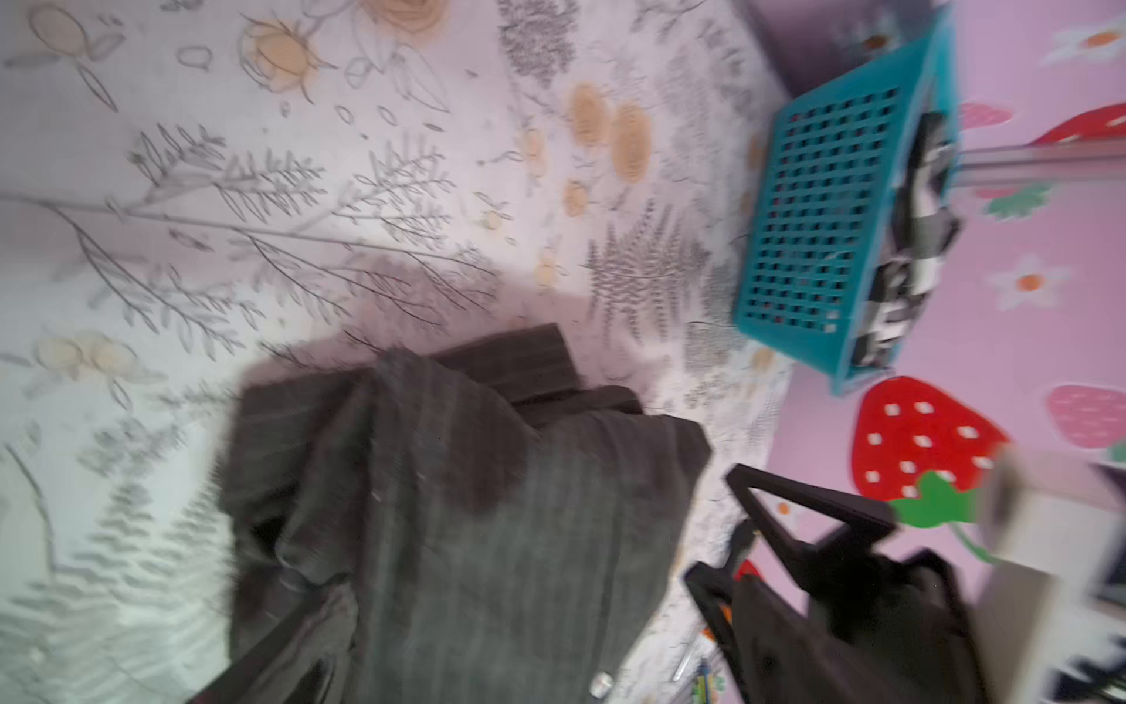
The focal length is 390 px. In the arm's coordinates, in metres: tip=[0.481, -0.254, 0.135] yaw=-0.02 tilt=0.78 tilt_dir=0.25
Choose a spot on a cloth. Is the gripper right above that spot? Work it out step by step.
Cloth: at (502, 531)
Going straight down, the gripper lands at: (429, 489)
Offset right in the image: about 0.020 m
Offset up in the image: about -0.020 m
Image right, in the arm's axes = (cos(yaw), sin(yaw)) = (cos(-0.02), sin(-0.02)) = (1.000, -0.020)
Image up, in the arm's axes = (-sin(yaw), cos(yaw)) = (0.020, 1.000)
Move = offset right * image right + offset up * image up = 0.020 * (1.000, -0.020) + (-0.020) * (0.020, 1.000) = (0.020, -0.020) m
Goal = tip + move = (0.481, -0.254) + (0.020, -0.020) = (0.501, -0.274) m
Length of the move = sqrt(0.020^2 + (-0.020)^2) = 0.028 m
Lined up (within 0.02 m)? 0.028 >= 0.02, so no
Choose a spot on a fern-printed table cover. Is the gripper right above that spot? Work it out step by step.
Fern-printed table cover: at (299, 184)
Going straight down, the gripper lands at: (429, 489)
Offset right in the image: about -0.014 m
Offset up in the image: about 0.095 m
Image right, in the arm's axes = (cos(yaw), sin(yaw)) = (cos(-0.02), sin(-0.02)) = (1.000, -0.020)
Image up, in the arm's axes = (-sin(yaw), cos(yaw)) = (0.020, 1.000)
Move = offset right * image right + offset up * image up = -0.014 * (1.000, -0.020) + 0.095 * (0.020, 1.000) = (-0.012, 0.095) m
Goal = tip + move = (0.481, -0.254) + (-0.012, 0.095) = (0.469, -0.159) m
Length of the move = sqrt((-0.012)^2 + 0.095^2) = 0.096 m
Lined up (within 0.02 m)? 0.096 >= 0.02, so no
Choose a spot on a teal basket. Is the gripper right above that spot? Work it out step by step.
Teal basket: at (834, 172)
Going straight down, the gripper lands at: (429, 489)
Offset right in the image: about 0.337 m
Offset up in the image: about 0.128 m
Image right, in the arm's axes = (cos(yaw), sin(yaw)) = (cos(-0.02), sin(-0.02)) = (1.000, -0.020)
Image up, in the arm's axes = (-sin(yaw), cos(yaw)) = (0.020, 1.000)
Move = offset right * image right + offset up * image up = 0.337 * (1.000, -0.020) + 0.128 * (0.020, 1.000) = (0.340, 0.121) m
Goal = tip + move = (0.481, -0.254) + (0.340, 0.121) = (0.821, -0.133) m
Length of the move = sqrt(0.340^2 + 0.121^2) = 0.361 m
Lined up (within 0.02 m)? 0.361 >= 0.02, so no
